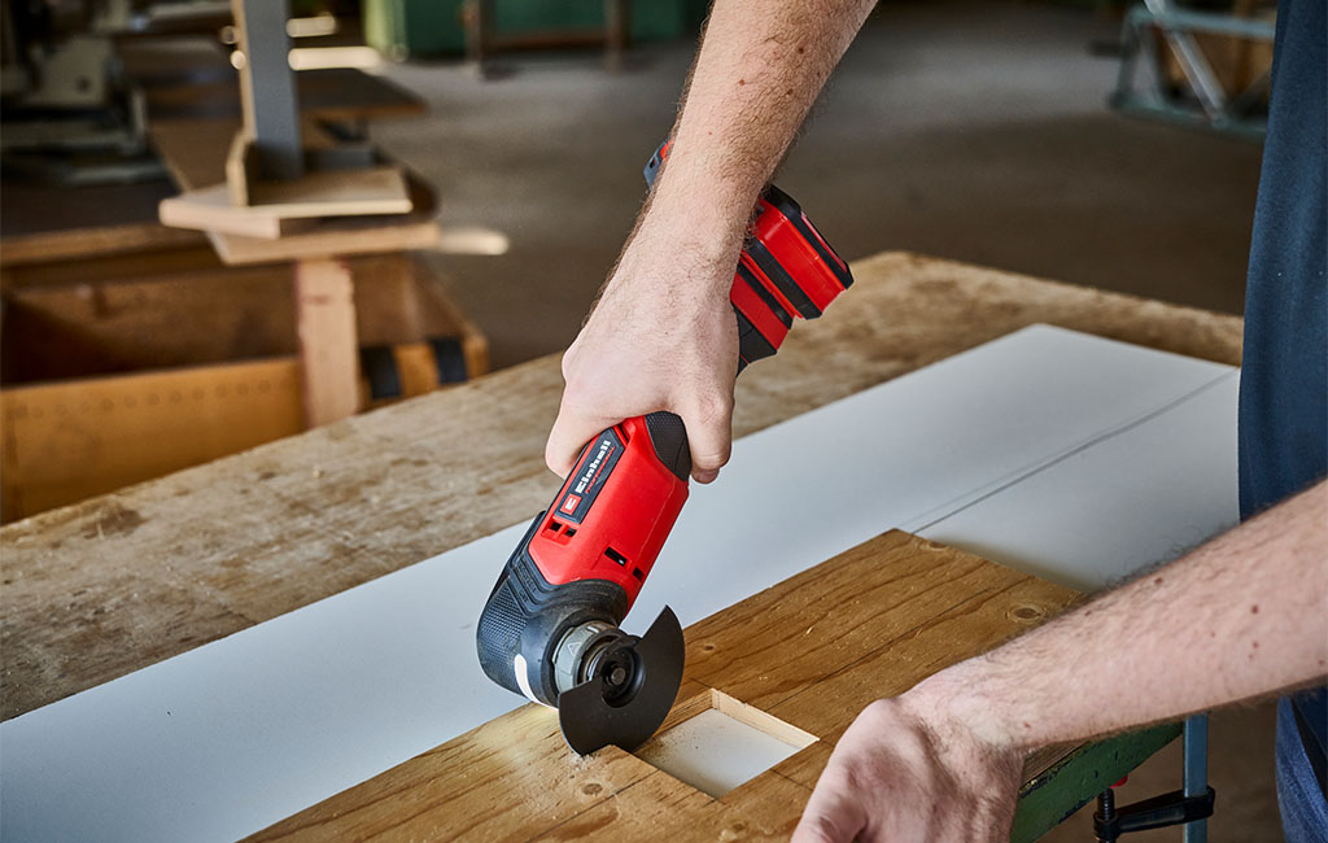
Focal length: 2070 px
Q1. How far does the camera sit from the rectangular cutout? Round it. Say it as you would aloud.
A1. ninety-nine centimetres

